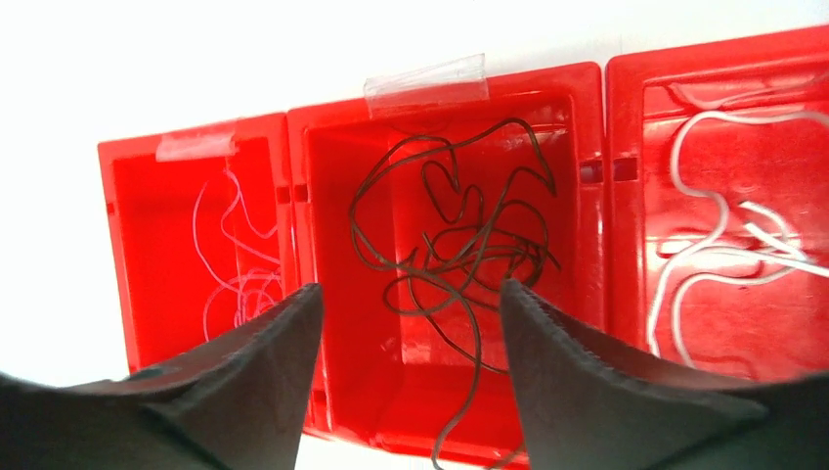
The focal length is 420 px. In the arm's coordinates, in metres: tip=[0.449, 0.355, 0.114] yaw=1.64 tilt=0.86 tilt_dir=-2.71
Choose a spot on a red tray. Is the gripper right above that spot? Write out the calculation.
Red tray: at (755, 328)
Spot straight below the gripper: (468, 257)
Error right in the picture ~ 0.132 m
Error up in the picture ~ -0.026 m
Picture right, in the arm's axes = (cos(yaw), sin(yaw)) = (cos(1.64), sin(1.64)) = (-0.069, 0.998)
Picture up, in the arm's axes = (-sin(yaw), cos(yaw)) = (-0.998, -0.069)
Move = error right * picture right + error up * picture up = 0.132 * (-0.069, 0.998) + (-0.026) * (-0.998, -0.069) = (0.017, 0.134) m
Goal = tip + move = (0.449, 0.355) + (0.017, 0.134) = (0.466, 0.489) m
Length of the move = sqrt(0.017**2 + 0.134**2) = 0.135 m
Lined up (within 0.02 m)? 0.135 >= 0.02, so no
